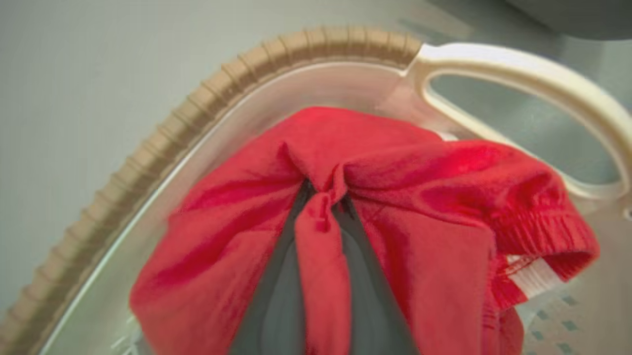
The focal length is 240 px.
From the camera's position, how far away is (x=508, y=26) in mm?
264

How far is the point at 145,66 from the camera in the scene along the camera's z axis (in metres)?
0.17

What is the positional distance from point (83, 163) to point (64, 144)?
2.0cm

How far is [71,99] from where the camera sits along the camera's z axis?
0.564 ft

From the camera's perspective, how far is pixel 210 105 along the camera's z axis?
101 millimetres

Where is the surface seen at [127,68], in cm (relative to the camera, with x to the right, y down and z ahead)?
(-14.1, -8.9, 17.2)

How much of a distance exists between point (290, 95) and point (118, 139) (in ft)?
0.49

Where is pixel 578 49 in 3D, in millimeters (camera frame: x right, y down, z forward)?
(304, -160, 255)

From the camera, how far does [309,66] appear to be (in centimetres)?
11.0

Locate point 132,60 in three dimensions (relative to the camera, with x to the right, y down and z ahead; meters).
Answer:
(-0.137, -0.095, 0.172)

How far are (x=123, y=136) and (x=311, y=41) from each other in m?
0.16

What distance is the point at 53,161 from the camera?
17.6 cm

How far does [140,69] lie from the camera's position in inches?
6.79

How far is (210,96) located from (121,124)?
12.7 cm

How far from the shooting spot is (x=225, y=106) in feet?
0.35

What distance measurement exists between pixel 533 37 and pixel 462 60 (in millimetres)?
290

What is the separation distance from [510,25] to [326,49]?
30.0 centimetres

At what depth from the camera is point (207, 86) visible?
0.10 metres
